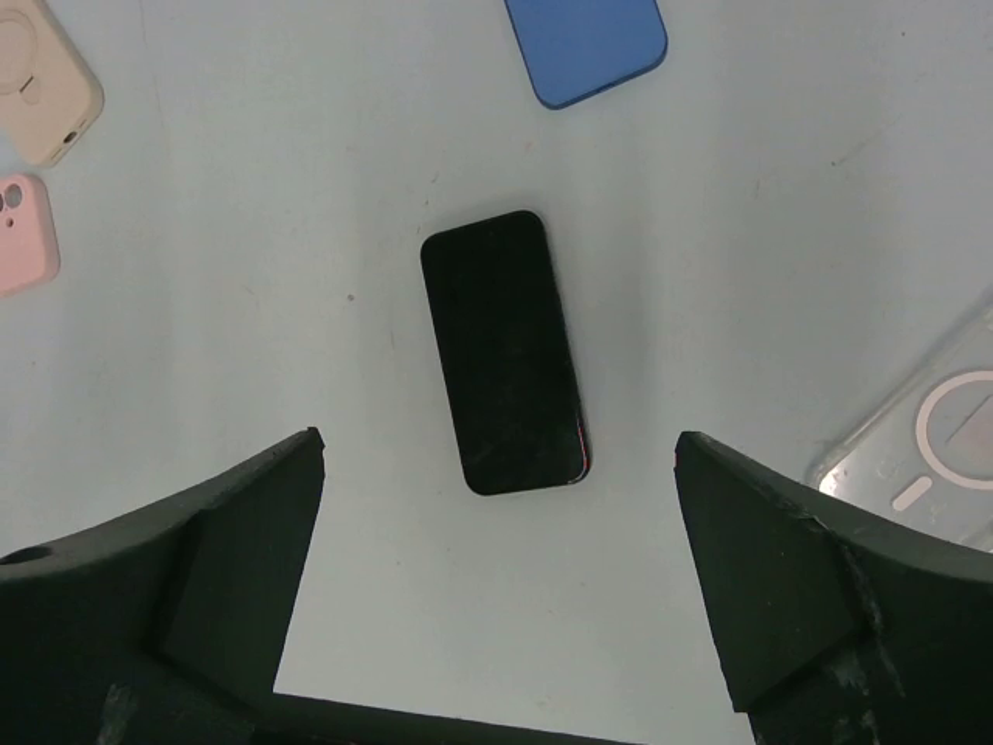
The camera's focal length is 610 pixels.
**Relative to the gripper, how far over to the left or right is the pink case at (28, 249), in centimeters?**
Around 32.0 cm to the left.

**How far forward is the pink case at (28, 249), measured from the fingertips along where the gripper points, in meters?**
Estimated 0.242 m.

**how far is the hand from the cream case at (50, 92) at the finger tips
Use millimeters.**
About 441 mm.

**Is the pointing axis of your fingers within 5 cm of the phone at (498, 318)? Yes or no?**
No.

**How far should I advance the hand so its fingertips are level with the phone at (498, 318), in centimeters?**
Looks like 14.6 cm.

